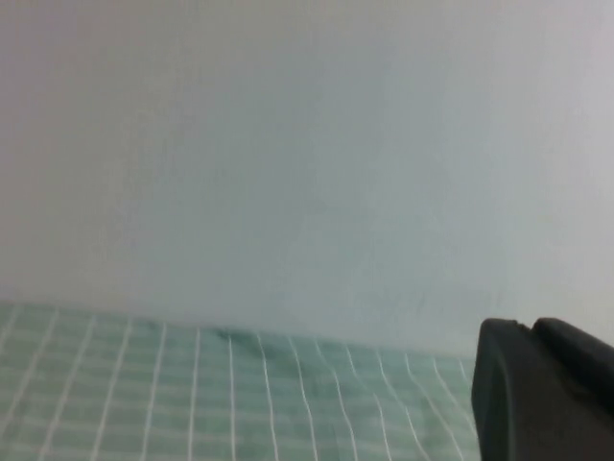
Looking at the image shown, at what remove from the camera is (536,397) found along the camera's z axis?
85mm

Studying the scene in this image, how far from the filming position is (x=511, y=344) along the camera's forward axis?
10.1cm

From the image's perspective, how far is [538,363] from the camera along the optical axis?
9.4 cm

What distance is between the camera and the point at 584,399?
8.4cm

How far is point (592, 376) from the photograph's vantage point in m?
0.091

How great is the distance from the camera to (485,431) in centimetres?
10.9

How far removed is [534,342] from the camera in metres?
0.103
